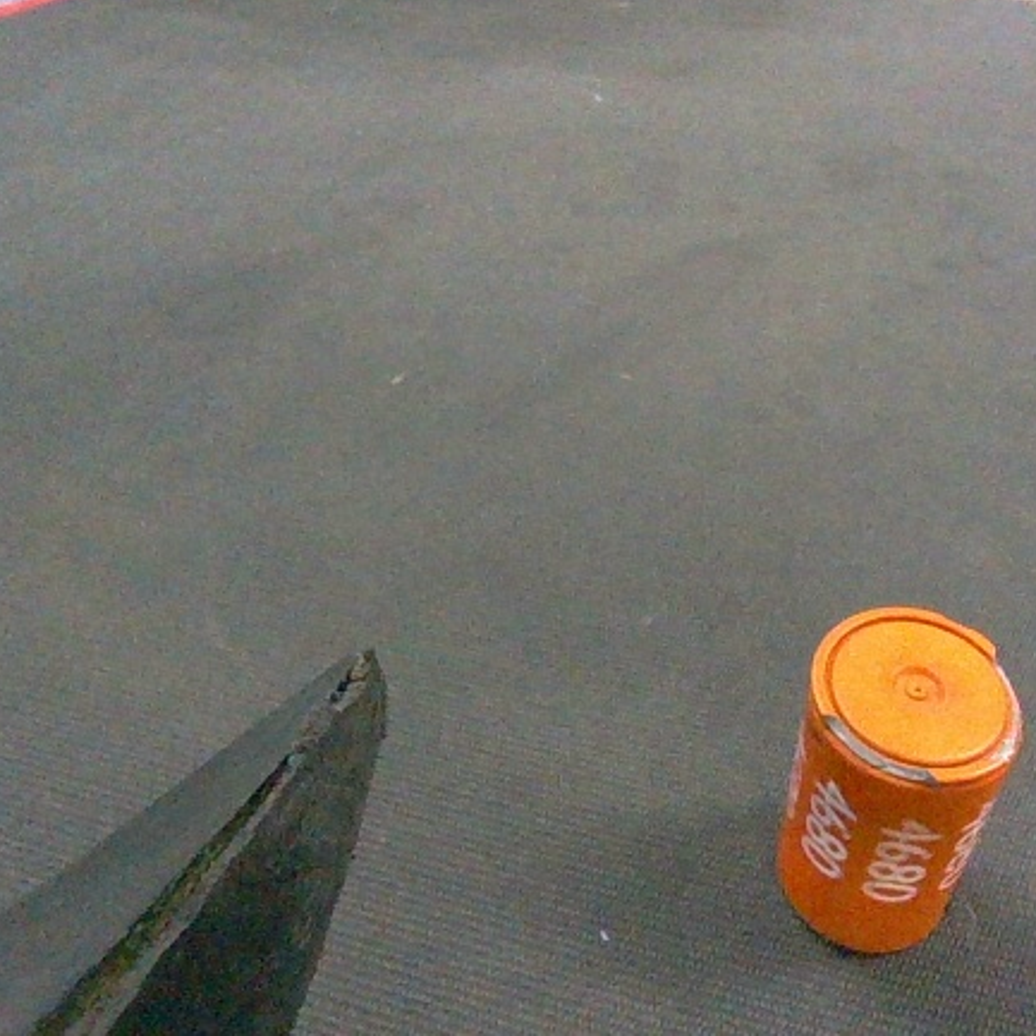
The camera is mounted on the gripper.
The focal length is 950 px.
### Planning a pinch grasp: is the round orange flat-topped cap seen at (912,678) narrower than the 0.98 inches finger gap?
Nope

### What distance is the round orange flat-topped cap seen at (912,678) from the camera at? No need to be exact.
20 centimeters

